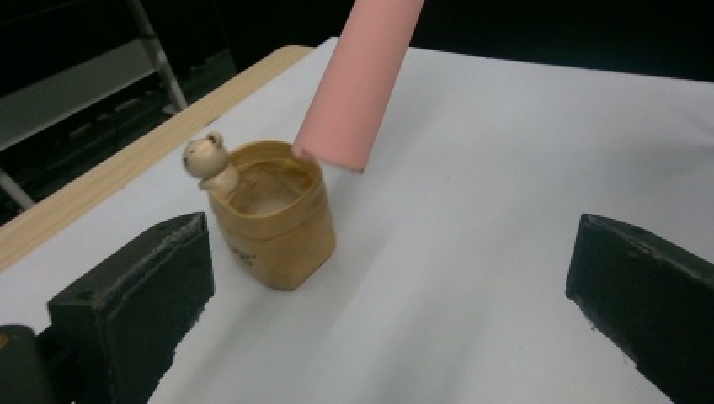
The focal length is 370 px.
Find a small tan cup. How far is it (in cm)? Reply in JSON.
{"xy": [271, 216], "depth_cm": 20.7}
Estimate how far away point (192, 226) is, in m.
0.08
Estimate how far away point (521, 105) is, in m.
0.41
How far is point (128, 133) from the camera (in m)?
1.77
